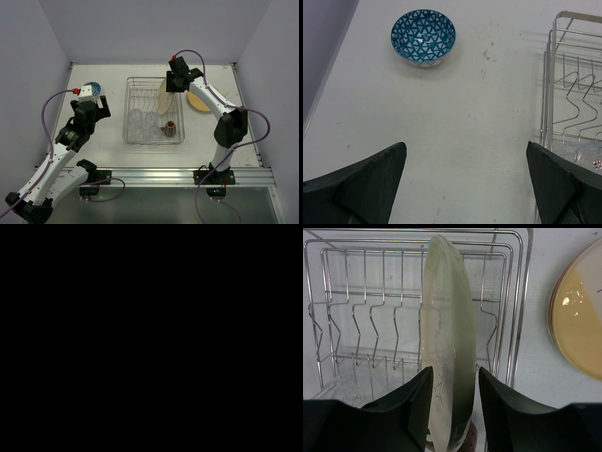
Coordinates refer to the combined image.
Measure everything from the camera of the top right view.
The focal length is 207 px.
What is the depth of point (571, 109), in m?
0.406
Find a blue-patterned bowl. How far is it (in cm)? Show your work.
Location: (423, 36)
Opposite edges: (409, 60), (437, 12)
Apparent size = √((437 − 409)² + (60 − 12)²) = 56 px
Real size ≈ 10.6 cm
Distance from the camera = focal length × real size / apparent size = 207 × 10.6 / 56 = 39.2 cm
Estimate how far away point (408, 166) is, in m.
0.359
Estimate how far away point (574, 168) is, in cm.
9.7
